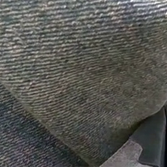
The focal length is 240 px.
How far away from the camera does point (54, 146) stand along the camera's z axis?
10.1 cm

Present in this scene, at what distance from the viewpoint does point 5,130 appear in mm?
99

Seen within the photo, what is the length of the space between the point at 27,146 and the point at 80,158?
0.84 inches

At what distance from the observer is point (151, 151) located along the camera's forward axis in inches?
2.53

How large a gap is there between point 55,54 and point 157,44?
0.03 meters

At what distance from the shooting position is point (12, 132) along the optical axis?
9.9cm

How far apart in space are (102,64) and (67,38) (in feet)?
0.04

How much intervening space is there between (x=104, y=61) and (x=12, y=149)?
51mm

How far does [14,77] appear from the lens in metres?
0.08

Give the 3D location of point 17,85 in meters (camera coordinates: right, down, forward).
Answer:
(-0.021, 0.001, 0.084)

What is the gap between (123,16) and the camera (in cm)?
6.9

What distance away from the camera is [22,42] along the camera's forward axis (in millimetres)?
76

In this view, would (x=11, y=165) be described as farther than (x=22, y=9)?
Yes

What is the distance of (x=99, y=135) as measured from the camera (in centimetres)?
9.6

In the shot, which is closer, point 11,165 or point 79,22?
point 79,22

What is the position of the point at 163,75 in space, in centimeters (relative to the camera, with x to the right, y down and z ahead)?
(2.9, -0.3, 8.3)

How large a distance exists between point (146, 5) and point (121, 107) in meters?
0.04

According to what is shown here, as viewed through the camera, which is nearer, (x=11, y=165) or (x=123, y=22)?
(x=123, y=22)

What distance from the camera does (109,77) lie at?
82 mm

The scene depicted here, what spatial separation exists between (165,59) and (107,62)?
21mm

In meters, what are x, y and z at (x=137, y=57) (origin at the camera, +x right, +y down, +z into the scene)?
(0.018, -0.009, 0.077)
